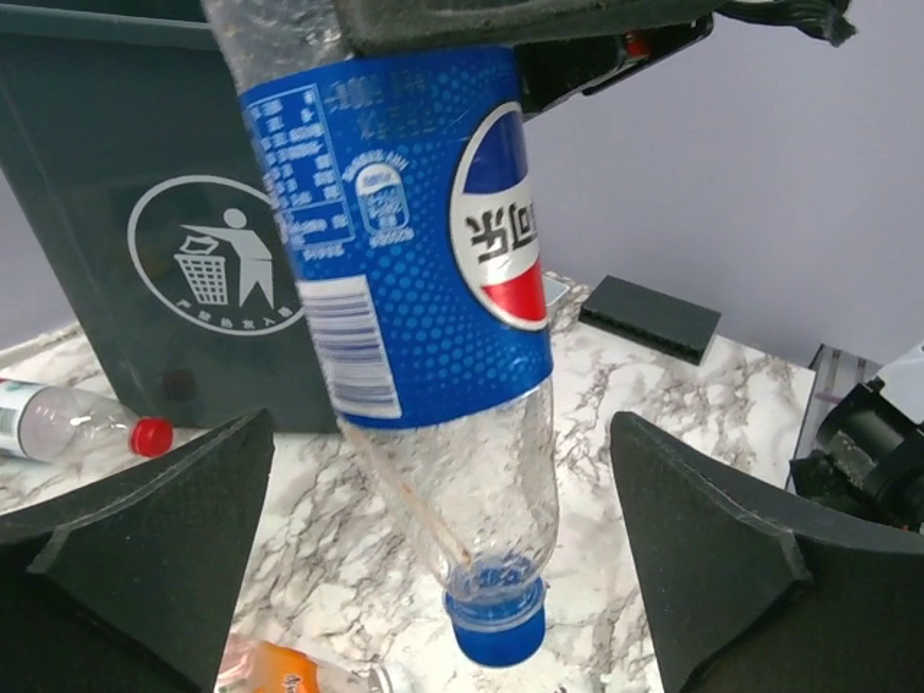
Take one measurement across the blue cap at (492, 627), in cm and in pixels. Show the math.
Actual span ≈ 2.6 cm
Edge pixels: (455, 635), (545, 618)
Span in the image = √((545 − 455)² + (635 − 618)²) = 92 px
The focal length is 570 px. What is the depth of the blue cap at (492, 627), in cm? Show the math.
Distance from the camera = focal length × actual span ÷ span in the image = 570 × 2.6 ÷ 92 = 16.1 cm
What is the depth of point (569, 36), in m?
0.105
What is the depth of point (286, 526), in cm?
45.6
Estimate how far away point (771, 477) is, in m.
0.543
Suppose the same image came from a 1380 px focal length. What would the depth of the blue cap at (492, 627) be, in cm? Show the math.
Distance from the camera = focal length × actual span ÷ span in the image = 1380 × 2.6 ÷ 92 = 39.0 cm
